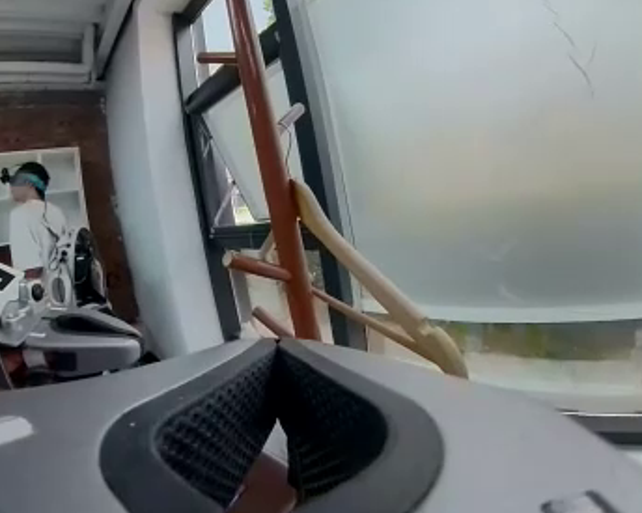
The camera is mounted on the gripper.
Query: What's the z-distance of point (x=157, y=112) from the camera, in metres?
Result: 1.294m or so.
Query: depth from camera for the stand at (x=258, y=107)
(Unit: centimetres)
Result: Close to 29.7cm.
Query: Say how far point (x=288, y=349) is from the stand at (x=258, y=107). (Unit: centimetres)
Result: approx 29.0cm
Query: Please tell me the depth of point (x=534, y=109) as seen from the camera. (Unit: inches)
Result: Around 23.0in.
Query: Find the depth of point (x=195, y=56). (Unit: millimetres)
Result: Somewhere near 1369mm.
